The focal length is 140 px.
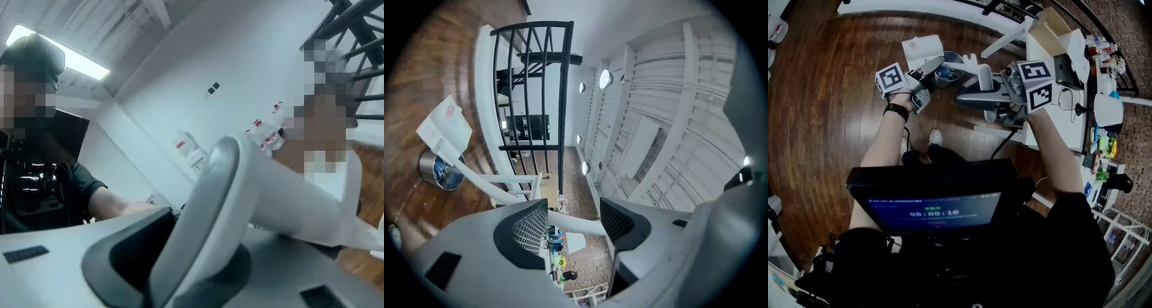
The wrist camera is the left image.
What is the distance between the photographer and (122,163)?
251.6 cm

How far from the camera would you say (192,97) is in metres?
2.177

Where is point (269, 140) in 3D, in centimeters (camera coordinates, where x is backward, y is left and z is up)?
(-200.9, -117.3, 18.6)

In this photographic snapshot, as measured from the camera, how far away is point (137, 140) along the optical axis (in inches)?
89.85

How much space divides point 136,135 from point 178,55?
5.108 ft

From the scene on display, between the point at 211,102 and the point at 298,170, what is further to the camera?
the point at 211,102

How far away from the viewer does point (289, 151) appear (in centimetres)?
174.5

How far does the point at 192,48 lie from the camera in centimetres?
195.3

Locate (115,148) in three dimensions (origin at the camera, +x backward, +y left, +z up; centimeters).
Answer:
(-245.1, 145.9, 8.4)

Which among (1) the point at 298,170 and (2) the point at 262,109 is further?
(2) the point at 262,109

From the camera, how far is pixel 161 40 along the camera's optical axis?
6.248ft

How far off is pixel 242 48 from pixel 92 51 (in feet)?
7.734

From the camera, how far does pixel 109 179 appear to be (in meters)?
2.630

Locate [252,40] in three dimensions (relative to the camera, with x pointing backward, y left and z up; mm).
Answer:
(-1840, -1075, 1821)

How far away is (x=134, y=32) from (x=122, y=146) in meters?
2.023

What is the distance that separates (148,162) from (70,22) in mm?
2323

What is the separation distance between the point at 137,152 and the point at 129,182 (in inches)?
28.34

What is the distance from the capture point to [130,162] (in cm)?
249.5

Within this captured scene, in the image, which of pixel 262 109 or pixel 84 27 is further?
pixel 262 109

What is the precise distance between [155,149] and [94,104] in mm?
1371

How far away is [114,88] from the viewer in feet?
7.046
